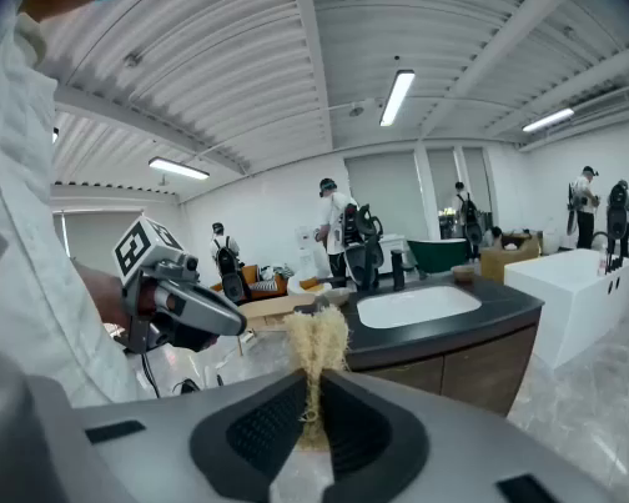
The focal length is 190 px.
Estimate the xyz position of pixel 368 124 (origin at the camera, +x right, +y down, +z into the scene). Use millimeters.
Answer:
(986, -2384, 3148)

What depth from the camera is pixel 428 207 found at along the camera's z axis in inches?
149.65

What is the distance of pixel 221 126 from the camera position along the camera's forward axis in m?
2.341

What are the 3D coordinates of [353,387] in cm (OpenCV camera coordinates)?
(1.9, 6.5, 7.6)

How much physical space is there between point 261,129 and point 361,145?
2.056 metres

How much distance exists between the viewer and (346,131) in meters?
3.336

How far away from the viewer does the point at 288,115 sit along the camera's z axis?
2.505 m

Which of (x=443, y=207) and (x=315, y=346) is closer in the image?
(x=315, y=346)

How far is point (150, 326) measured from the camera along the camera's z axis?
0.536 feet

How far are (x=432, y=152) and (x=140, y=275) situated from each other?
16.973 ft

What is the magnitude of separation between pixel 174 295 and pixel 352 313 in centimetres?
62.5

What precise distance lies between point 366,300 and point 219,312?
0.727 metres

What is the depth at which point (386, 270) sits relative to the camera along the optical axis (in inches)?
137.53

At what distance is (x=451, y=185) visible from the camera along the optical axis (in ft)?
12.374

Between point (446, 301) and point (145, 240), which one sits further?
point (446, 301)

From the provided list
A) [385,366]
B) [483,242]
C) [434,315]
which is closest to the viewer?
[385,366]

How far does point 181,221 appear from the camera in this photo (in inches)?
159.39

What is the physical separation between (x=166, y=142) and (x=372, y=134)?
140.37 inches

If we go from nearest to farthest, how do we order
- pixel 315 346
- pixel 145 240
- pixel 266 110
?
pixel 315 346 < pixel 145 240 < pixel 266 110

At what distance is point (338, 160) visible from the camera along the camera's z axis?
12.678ft

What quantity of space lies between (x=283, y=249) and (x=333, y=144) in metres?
2.437

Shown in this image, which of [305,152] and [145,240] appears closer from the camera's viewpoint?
[145,240]

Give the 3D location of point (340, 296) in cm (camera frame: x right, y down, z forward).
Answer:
(11.1, 19.3, 79.1)
